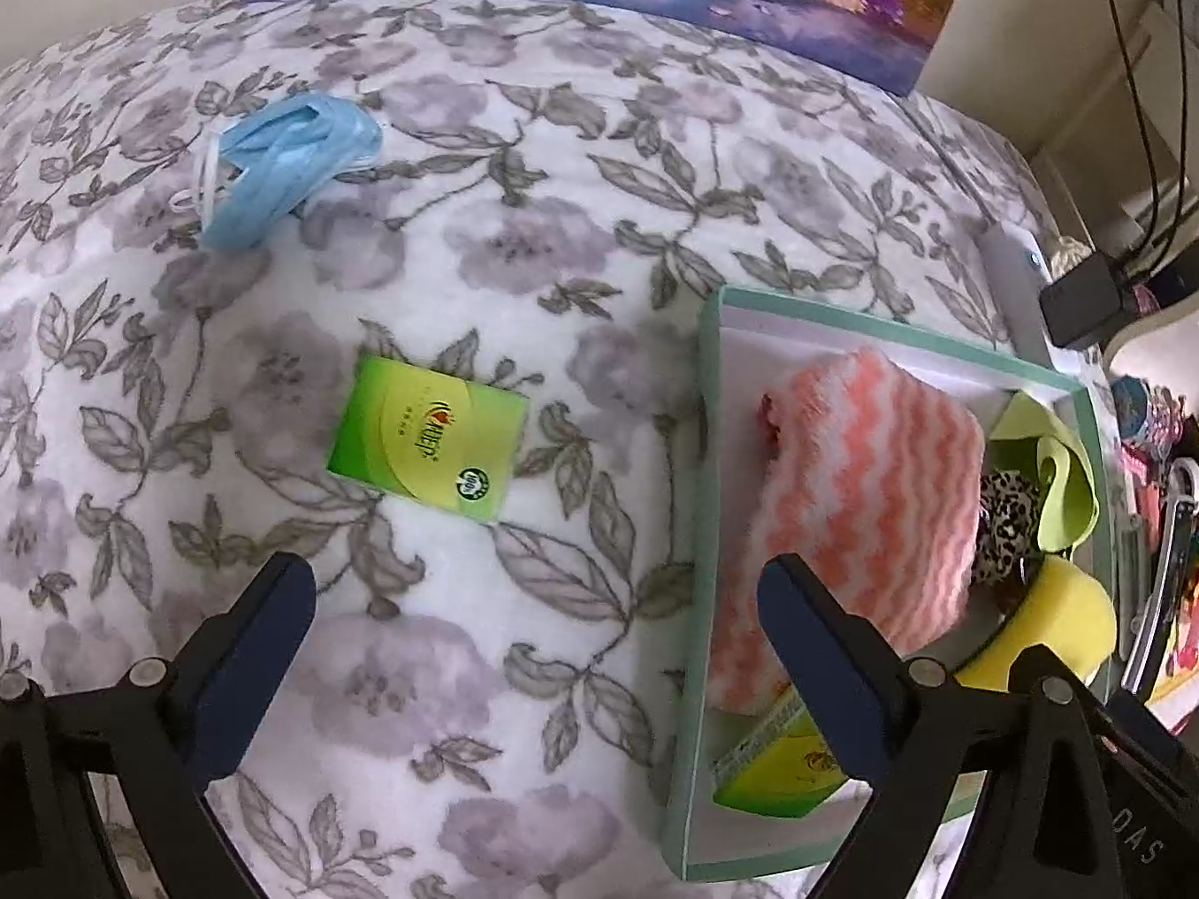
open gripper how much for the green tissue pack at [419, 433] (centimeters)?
~6.2 centimeters
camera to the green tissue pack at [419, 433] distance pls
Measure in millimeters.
~184 millimeters
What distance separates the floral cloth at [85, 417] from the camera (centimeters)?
~19.9 centimeters
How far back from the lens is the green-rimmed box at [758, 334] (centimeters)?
~23.0 centimeters
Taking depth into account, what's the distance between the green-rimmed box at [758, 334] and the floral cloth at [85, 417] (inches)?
~12.8 inches
